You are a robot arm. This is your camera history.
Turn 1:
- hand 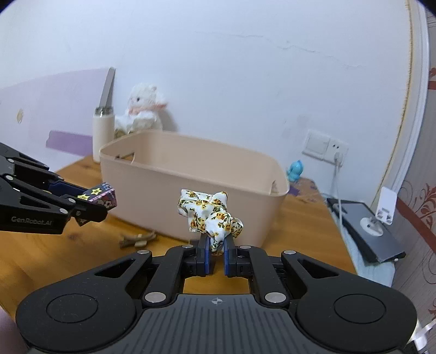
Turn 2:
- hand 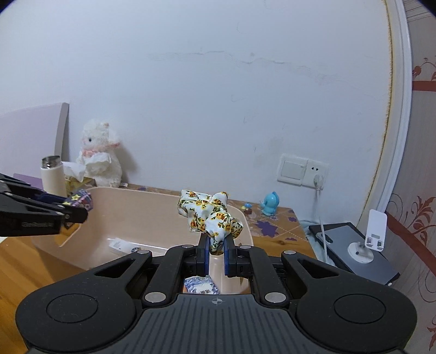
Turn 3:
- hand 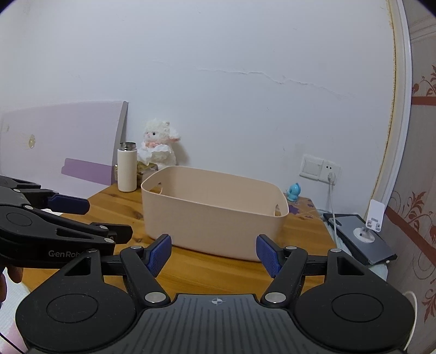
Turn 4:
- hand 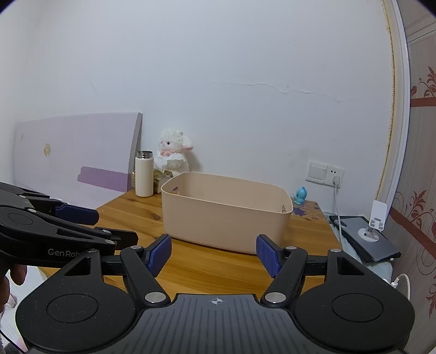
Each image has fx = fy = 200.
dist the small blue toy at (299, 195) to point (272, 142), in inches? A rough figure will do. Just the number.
10
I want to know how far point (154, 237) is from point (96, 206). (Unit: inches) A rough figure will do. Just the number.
28
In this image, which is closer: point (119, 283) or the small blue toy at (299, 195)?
point (119, 283)
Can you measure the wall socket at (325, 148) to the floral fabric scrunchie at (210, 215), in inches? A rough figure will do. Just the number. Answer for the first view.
27
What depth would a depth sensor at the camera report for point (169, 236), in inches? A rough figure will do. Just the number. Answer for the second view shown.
15
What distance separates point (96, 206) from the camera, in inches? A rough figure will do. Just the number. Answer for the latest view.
38
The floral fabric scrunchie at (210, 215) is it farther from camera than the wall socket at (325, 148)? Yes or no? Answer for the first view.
no
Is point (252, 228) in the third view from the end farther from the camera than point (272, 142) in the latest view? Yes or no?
no
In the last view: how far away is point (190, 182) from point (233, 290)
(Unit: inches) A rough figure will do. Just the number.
14
